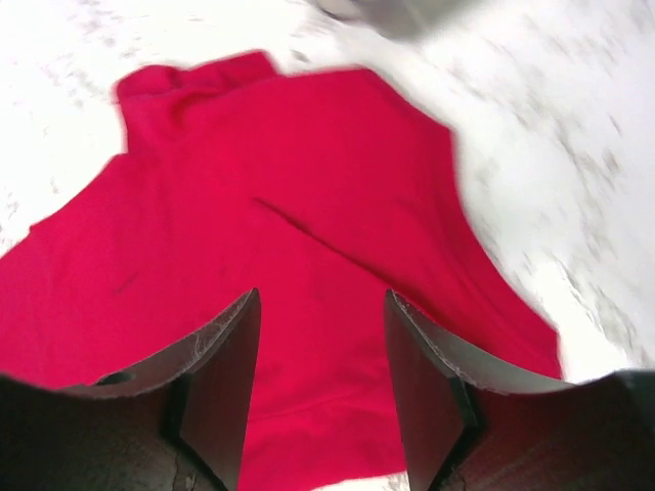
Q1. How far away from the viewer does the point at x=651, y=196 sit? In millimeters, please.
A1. It's 218 millimeters away.

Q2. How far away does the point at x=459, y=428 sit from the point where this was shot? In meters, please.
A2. Maybe 0.066 meters.

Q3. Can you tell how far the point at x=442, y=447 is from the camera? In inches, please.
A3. About 3.0 inches from the camera.

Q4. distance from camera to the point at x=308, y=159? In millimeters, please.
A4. The point at x=308, y=159 sits about 294 millimeters away.

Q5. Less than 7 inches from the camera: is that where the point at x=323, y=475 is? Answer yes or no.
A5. no

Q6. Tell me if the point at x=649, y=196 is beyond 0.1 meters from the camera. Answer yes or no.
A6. yes

